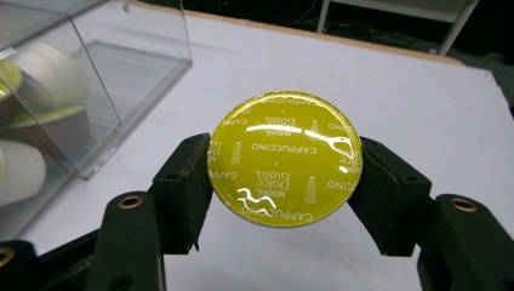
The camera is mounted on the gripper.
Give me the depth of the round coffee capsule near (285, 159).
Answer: From the lens, the round coffee capsule near (285, 159) is about 3 in away.
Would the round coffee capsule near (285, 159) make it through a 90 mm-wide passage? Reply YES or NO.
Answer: YES
